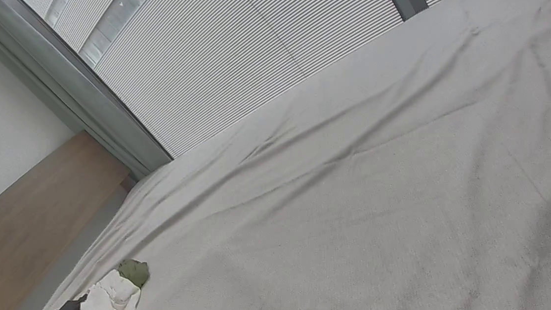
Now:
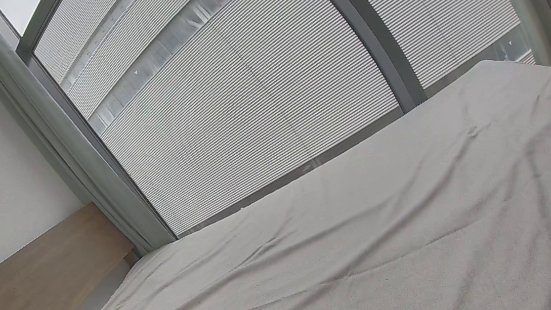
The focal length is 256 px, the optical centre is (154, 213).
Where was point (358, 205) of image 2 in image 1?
[358, 96]
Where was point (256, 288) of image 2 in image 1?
[255, 181]
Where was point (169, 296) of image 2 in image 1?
[167, 207]
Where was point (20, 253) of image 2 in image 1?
[15, 186]
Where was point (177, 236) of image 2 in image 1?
[173, 157]
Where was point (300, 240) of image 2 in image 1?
[299, 133]
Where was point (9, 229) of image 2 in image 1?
[1, 164]
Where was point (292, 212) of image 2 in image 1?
[289, 113]
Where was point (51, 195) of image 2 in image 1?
[40, 127]
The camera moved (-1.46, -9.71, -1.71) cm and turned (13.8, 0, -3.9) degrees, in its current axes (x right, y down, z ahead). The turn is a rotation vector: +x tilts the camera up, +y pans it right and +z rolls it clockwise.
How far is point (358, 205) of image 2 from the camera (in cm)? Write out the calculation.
Match in image 1: (358, 96)
Lens distortion: too large to triangulate
Depth ≈ 50.9 cm
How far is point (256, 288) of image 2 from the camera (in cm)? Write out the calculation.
Match in image 1: (255, 181)
Lens distortion: too large to triangulate
Depth ≈ 55.2 cm
